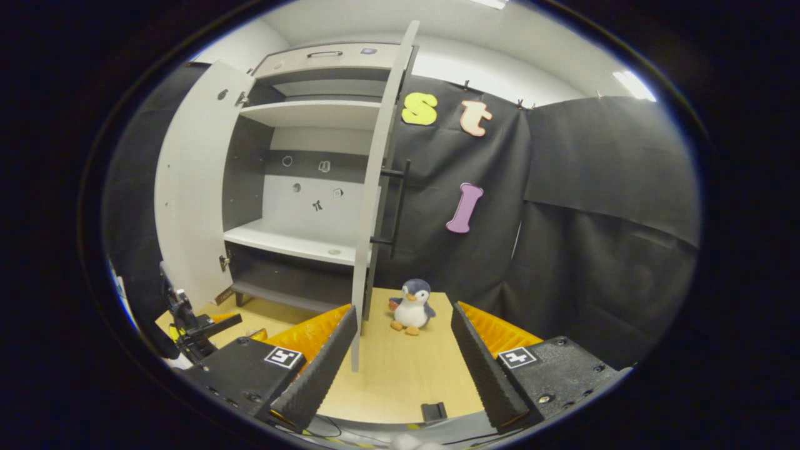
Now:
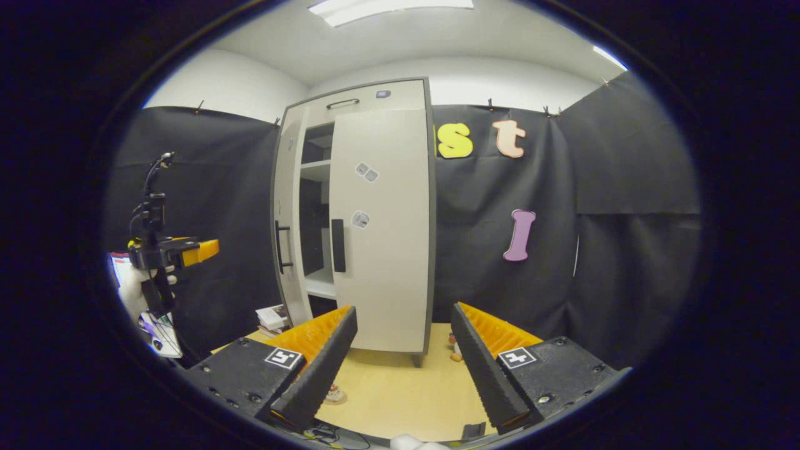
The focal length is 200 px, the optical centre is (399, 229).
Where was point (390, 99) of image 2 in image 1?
[374, 56]
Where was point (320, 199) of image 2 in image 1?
[270, 144]
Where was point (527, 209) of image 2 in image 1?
[476, 184]
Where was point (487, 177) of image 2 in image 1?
[443, 148]
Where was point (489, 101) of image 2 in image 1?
[466, 82]
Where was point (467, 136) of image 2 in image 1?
[434, 107]
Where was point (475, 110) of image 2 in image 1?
[449, 86]
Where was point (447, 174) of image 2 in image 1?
[404, 137]
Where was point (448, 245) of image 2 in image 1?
[391, 208]
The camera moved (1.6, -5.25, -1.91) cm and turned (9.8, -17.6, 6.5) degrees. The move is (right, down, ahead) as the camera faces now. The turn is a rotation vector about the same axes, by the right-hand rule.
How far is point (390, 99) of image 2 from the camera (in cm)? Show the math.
Match in image 1: (374, 56)
Lens distortion: too large to triangulate
Estimated depth ≈ 46.2 cm
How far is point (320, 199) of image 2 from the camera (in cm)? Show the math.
Match in image 1: (270, 144)
Lens distortion: too large to triangulate
Estimated depth ≈ 82.8 cm
